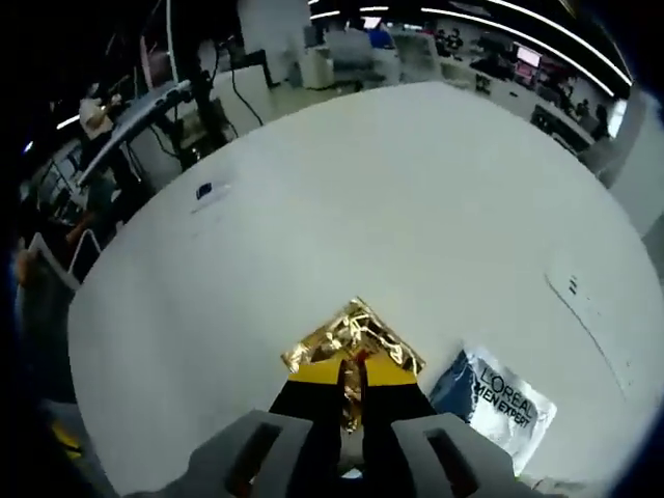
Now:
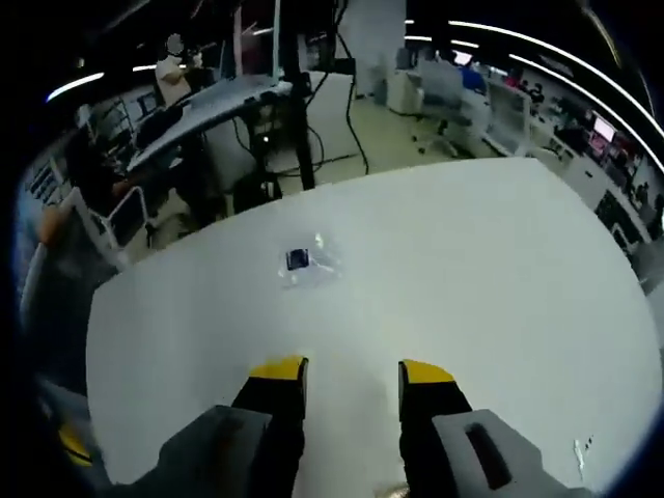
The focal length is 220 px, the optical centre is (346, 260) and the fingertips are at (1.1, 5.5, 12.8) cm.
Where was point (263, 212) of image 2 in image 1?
[181, 177]
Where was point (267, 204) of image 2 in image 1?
[184, 173]
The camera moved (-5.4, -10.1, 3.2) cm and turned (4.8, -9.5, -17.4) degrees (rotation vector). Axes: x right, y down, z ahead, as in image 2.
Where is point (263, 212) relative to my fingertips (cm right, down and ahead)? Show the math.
Same point in image 1: (181, 177)
Lens distortion: too large to triangulate
Depth ≈ 25.8 cm
Right of the camera ≈ -10.5 cm
Down from the camera ≈ -6.1 cm
From the fingertips = (right, down, depth) - fingertips = (-10.5, -6.1, 25.8) - (1.1, 5.5, 12.8) = (-11.6, -11.6, 13.0) cm
Between the fingers? no
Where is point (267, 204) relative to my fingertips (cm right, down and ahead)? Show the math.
Same point in image 1: (184, 173)
Lens distortion: too large to triangulate
Depth ≈ 26.6 cm
Right of the camera ≈ -10.3 cm
Down from the camera ≈ -7.2 cm
From the fingertips = (right, down, depth) - fingertips = (-10.3, -7.2, 26.6) - (1.1, 5.5, 12.8) = (-11.4, -12.7, 13.8) cm
Between the fingers? no
